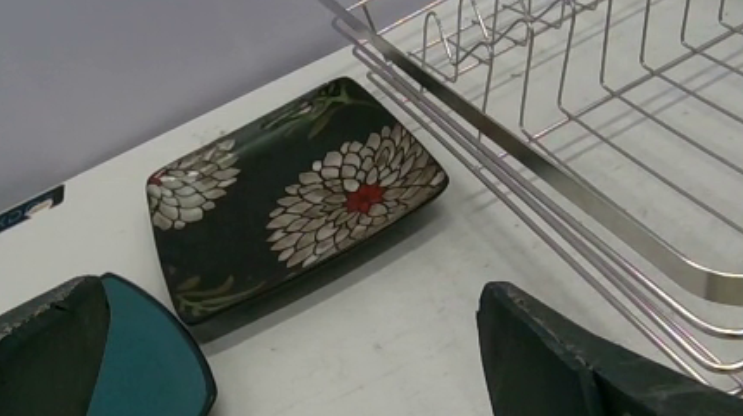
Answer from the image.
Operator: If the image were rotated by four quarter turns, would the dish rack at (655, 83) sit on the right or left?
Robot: Right.
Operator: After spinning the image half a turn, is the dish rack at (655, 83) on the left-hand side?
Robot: Yes.
